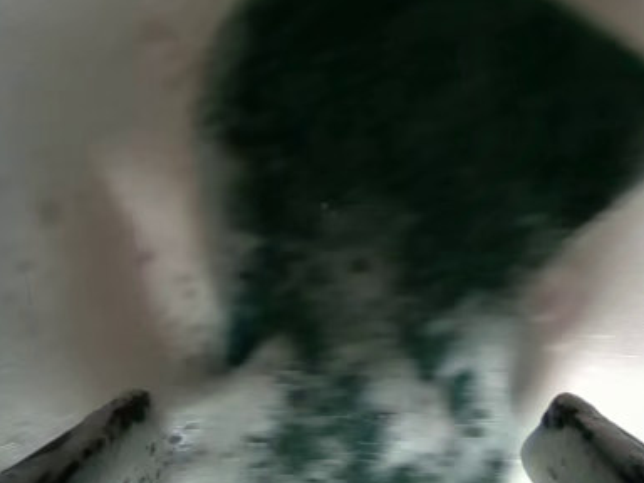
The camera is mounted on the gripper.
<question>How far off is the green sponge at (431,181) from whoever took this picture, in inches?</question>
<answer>It's about 3.5 inches away.</answer>
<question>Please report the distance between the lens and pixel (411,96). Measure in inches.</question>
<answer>3.4 inches, roughly.</answer>
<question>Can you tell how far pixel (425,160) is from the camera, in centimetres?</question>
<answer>I'd estimate 8.9 centimetres.</answer>
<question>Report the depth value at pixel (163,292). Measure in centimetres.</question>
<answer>Looks like 9.5 centimetres.</answer>
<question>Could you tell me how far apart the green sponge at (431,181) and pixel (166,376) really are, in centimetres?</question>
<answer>About 5.8 centimetres, straight-line.</answer>
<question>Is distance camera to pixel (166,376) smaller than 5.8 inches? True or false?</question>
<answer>true</answer>
